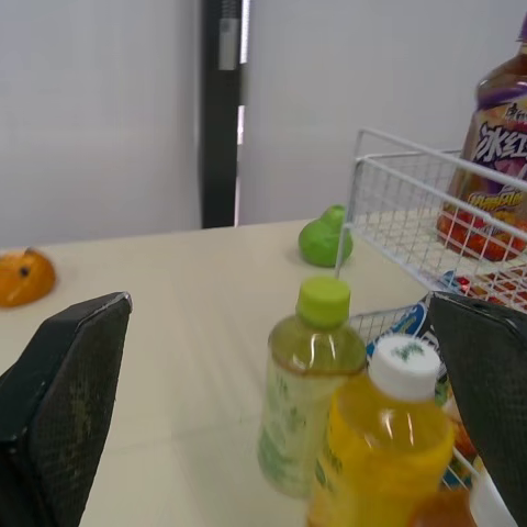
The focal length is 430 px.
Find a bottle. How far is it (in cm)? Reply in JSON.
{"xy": [315, 350], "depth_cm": 25.2}
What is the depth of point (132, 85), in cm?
66.8
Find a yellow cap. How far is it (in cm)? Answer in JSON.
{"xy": [325, 295], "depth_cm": 24.9}
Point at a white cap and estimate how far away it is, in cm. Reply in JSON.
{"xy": [403, 368], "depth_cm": 18.0}
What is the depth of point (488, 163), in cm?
28.0
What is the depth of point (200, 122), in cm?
70.7
